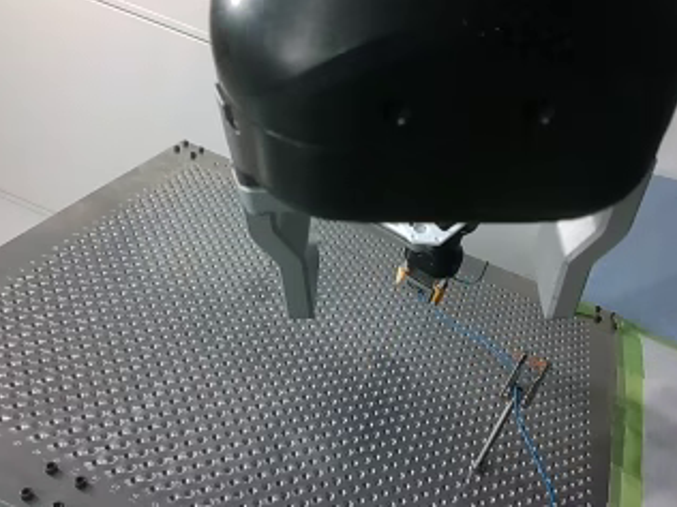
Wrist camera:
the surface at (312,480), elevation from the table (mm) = 0
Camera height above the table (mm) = 539
